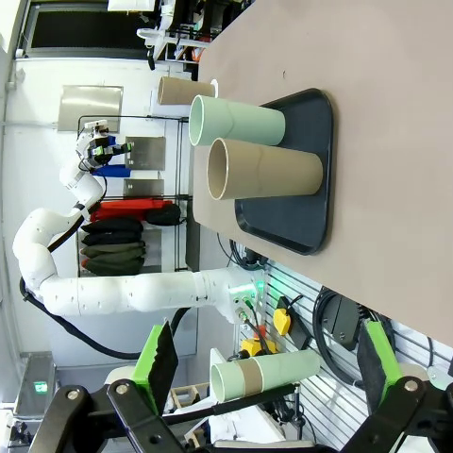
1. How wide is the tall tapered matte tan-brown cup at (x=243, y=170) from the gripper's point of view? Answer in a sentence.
A grasp on the tall tapered matte tan-brown cup at (x=243, y=170) requires a jaw opening of about 7.2 cm.
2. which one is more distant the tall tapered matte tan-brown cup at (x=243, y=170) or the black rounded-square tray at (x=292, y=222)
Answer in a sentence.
Comparing the black rounded-square tray at (x=292, y=222) and the tall tapered matte tan-brown cup at (x=243, y=170), the more distant object is the black rounded-square tray.
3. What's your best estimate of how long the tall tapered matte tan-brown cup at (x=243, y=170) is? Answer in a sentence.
The span of the tall tapered matte tan-brown cup at (x=243, y=170) along its longest direction is 17.1 cm.
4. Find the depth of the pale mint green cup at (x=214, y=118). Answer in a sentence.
Measured from the camera, the pale mint green cup at (x=214, y=118) is 52.0 cm away.
